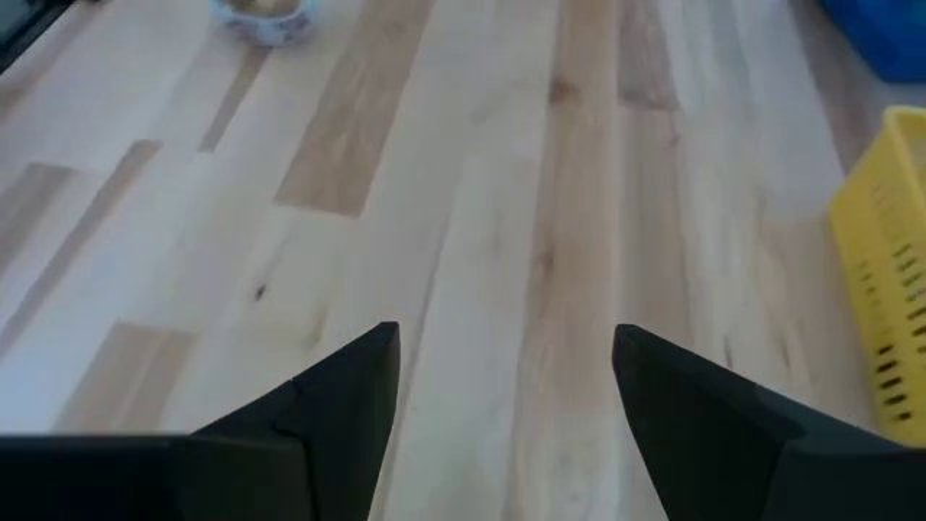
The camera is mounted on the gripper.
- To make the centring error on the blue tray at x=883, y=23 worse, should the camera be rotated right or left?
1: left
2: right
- 1
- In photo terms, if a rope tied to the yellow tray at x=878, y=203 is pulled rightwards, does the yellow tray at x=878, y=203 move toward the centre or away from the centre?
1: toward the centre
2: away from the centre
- 2
